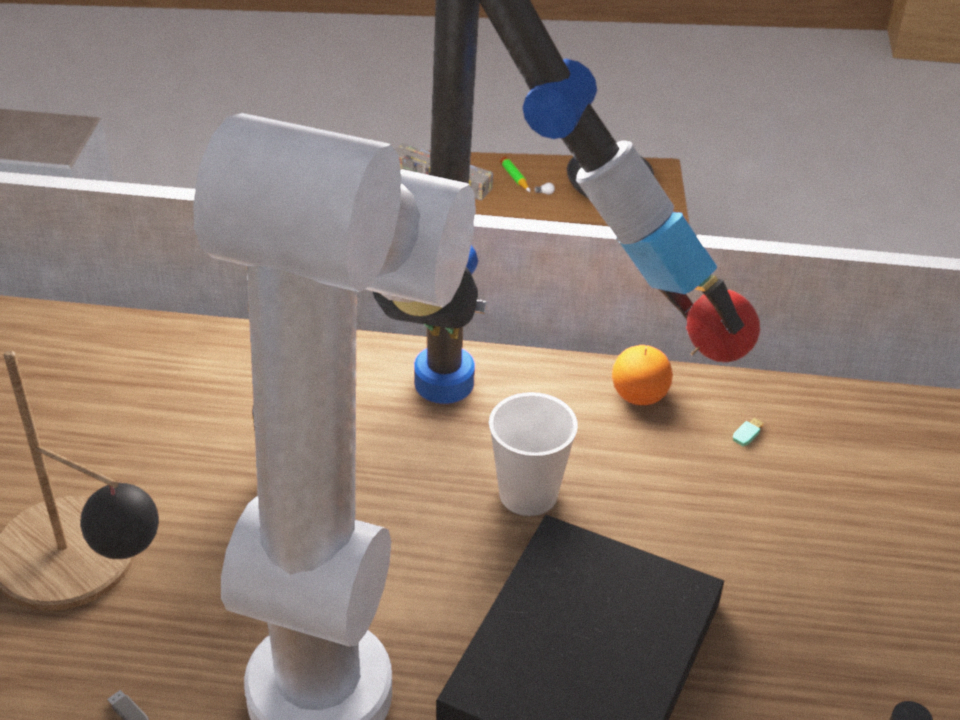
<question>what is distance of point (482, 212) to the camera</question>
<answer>That's 2.43 meters.</answer>
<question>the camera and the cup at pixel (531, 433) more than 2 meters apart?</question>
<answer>No.</answer>
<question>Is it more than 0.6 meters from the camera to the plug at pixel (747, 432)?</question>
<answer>Yes.</answer>
